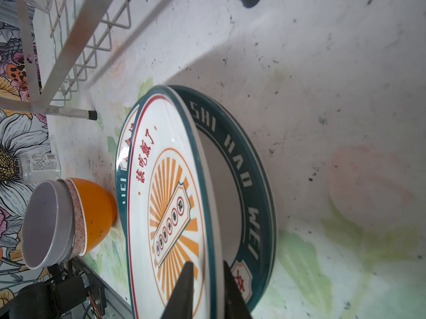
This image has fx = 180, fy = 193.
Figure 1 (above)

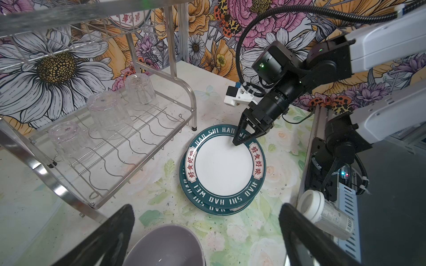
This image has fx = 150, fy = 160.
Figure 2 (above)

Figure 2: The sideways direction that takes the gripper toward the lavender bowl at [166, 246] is left.
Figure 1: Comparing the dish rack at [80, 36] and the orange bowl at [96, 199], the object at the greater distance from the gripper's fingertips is the orange bowl.
